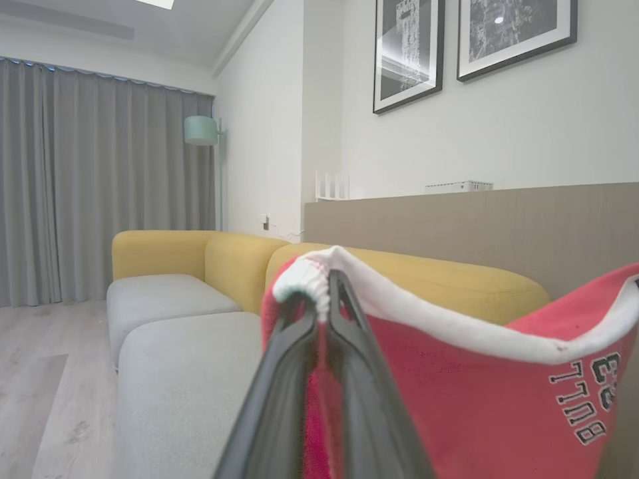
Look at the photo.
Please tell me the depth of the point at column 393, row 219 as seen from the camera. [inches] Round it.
51 in.
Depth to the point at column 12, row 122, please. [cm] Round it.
That's 264 cm.
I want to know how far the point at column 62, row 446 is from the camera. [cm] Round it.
About 103 cm.
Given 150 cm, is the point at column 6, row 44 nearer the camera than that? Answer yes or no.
no
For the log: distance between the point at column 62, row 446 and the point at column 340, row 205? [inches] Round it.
The distance is about 56 in.
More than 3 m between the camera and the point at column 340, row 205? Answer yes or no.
no
